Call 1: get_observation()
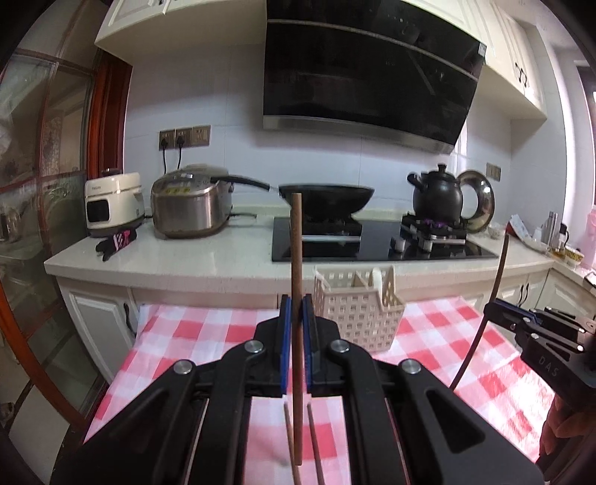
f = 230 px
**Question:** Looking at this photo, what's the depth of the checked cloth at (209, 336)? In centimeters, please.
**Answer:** 40.4 cm

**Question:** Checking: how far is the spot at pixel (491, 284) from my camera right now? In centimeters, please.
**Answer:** 56.7 cm

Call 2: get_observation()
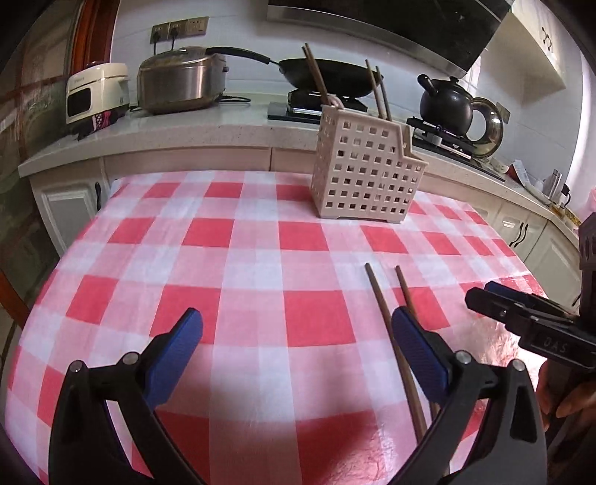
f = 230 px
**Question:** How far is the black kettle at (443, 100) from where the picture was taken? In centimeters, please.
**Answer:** 53.8 cm

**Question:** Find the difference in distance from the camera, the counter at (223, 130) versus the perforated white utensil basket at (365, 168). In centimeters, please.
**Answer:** 6.9 cm

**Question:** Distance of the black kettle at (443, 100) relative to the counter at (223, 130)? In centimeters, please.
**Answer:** 70.5 cm

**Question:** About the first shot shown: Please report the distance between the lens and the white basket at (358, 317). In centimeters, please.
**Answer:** 33.6 cm

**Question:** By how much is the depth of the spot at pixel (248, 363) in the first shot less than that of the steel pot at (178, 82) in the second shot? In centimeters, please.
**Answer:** 35.6 cm

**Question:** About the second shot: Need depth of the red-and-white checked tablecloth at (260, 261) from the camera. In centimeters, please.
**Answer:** 23.4 cm

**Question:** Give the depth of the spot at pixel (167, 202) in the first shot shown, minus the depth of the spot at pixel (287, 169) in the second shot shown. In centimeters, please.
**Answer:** 15.9 cm

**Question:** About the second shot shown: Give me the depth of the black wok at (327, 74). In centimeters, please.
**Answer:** 46.2 cm

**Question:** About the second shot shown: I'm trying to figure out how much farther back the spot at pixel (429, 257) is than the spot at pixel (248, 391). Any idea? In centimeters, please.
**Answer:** 14.8 cm

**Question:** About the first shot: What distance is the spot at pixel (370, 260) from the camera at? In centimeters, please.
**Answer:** 54.7 cm

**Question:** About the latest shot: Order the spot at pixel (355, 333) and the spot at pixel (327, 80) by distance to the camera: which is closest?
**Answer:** the spot at pixel (355, 333)

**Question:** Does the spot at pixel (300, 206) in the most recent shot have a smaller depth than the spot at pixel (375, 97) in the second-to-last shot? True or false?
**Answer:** true

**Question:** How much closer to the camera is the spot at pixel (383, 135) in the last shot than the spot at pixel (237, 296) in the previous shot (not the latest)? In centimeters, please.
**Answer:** 23.6 cm

